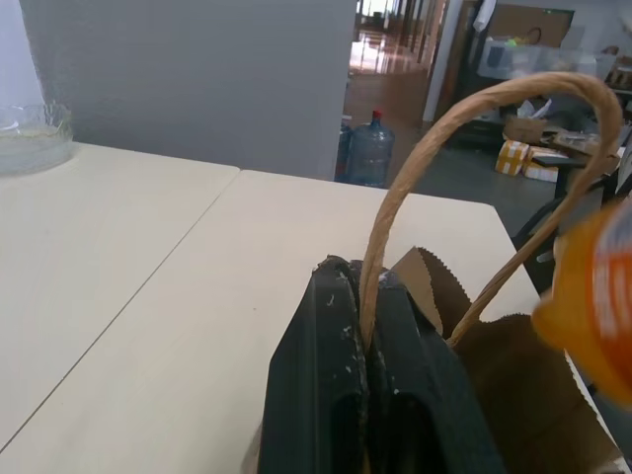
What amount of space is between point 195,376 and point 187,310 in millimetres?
74

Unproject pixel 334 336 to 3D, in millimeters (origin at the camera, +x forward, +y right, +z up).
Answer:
(62, 3, -16)

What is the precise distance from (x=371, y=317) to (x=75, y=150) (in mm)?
726

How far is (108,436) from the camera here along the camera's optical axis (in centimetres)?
24.5

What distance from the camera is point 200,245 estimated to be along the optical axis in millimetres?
436

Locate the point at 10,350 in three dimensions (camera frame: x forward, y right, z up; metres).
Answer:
(0.293, -0.235, -0.085)

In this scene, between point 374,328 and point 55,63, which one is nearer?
point 374,328

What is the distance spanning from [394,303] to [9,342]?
1.149 feet

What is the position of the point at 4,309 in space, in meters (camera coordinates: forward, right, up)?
(0.327, -0.268, -0.061)

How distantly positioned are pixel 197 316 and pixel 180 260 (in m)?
0.09

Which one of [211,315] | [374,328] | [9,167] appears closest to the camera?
[374,328]

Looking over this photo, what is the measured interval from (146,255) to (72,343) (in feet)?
0.42

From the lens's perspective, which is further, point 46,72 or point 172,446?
point 46,72

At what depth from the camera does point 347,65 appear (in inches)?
27.38

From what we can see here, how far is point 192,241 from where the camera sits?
44.1 centimetres

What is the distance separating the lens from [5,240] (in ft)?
1.35

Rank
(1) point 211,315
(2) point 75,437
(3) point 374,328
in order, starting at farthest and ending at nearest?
(1) point 211,315, (2) point 75,437, (3) point 374,328

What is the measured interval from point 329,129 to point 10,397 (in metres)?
0.63

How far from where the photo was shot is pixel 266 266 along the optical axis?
16.16 inches

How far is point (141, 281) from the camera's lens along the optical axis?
0.37 m

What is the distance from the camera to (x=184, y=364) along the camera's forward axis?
297 mm

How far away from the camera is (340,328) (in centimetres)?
6.4

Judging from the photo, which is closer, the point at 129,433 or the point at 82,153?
the point at 129,433
